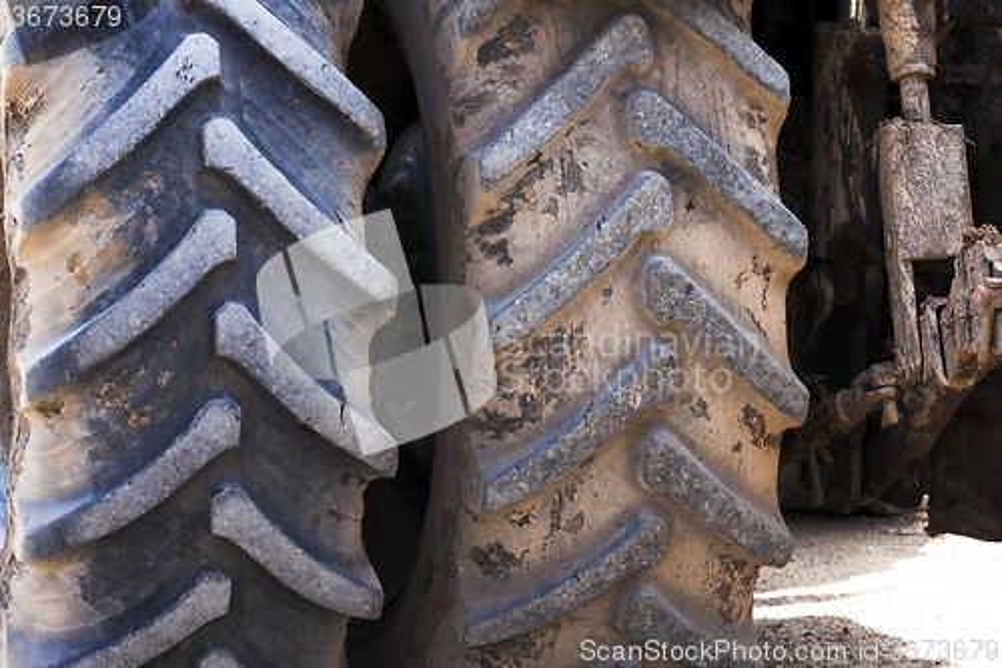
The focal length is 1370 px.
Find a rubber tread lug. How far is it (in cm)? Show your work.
Pixel: (135, 307)
Edge pixels: (25, 398), (235, 225)
Span in pixels = sqrt((235 - 25)**2 + (398 - 225)**2) = 272 px
True span ~ 31.0 cm
Distance from the camera = focal length * true span / span in pixels = 1370 * 31.0 / 272 = 156.1 cm
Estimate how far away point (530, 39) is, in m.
1.789
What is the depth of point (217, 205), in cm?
159.9
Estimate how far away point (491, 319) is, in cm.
173.5
